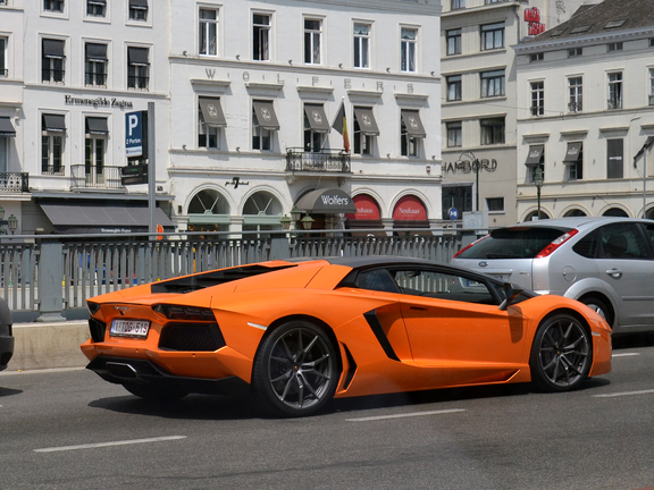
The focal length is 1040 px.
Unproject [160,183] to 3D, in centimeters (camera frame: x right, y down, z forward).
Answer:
(-773, -288, 4856)

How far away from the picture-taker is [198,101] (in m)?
49.7

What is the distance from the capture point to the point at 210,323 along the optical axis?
7503 mm

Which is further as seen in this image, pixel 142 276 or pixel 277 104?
pixel 277 104

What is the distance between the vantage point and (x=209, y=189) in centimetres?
5026

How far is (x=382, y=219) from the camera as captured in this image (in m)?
54.6

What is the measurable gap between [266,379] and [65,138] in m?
41.5

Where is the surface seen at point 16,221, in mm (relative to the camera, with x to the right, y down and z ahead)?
(-13507, -1013, 45510)

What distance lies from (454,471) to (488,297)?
10.0 feet

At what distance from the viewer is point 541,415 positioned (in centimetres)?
794

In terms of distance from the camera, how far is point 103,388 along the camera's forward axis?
32.8ft

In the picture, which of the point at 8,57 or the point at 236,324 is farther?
the point at 8,57

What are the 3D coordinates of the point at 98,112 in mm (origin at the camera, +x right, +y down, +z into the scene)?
(-10444, -6039, 47737)

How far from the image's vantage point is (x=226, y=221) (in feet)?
166

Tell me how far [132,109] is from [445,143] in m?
32.7

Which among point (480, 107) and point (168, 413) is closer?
point (168, 413)

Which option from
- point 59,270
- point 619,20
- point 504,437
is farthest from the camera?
point 619,20

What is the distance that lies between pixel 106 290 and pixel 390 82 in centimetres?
4342

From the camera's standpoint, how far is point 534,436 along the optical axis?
7111 millimetres

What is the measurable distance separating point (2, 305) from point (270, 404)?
3.22 m

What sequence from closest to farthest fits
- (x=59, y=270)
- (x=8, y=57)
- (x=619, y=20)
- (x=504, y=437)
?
(x=504, y=437) < (x=59, y=270) < (x=8, y=57) < (x=619, y=20)

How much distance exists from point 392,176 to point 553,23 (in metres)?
27.0

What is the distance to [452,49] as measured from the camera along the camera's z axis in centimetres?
7575
